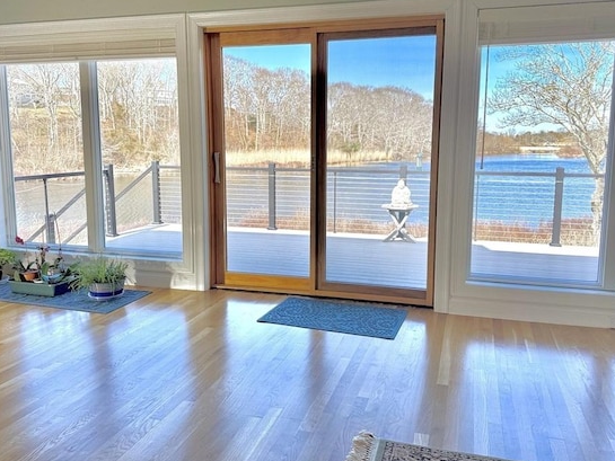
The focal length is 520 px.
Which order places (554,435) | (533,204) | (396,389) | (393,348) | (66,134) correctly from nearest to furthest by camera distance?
1. (554,435)
2. (396,389)
3. (393,348)
4. (533,204)
5. (66,134)

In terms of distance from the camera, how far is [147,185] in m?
4.63

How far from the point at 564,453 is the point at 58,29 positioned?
4777mm

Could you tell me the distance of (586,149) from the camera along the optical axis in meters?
3.53

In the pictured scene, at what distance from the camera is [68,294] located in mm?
4332

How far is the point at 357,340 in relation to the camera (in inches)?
129

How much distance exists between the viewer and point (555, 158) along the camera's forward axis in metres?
3.60

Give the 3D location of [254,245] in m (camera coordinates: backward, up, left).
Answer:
(-4.46, -0.12, 0.45)

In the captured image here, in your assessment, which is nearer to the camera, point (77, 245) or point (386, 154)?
point (386, 154)

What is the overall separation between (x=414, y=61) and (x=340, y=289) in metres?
1.83

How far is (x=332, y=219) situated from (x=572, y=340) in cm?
191

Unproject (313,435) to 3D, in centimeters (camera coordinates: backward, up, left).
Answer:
(-218, -86, -2)

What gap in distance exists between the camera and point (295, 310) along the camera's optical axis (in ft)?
12.7

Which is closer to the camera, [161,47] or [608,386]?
[608,386]

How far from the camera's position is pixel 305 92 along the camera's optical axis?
4105mm

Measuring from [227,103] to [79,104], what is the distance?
4.63ft

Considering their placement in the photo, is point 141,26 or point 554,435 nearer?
point 554,435

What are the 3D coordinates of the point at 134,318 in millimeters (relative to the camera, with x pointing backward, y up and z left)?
(-3730, -620, 1215)

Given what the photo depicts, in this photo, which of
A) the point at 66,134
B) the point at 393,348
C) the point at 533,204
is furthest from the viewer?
the point at 66,134

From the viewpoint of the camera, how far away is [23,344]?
323 centimetres

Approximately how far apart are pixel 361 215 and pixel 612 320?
6.23 ft

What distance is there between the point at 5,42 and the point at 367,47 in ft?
10.7

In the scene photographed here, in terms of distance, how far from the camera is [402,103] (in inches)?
153
